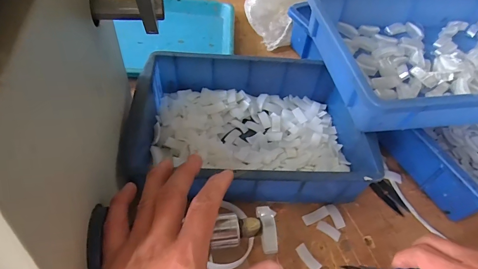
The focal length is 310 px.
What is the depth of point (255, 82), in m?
0.387
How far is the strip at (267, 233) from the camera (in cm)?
27.2
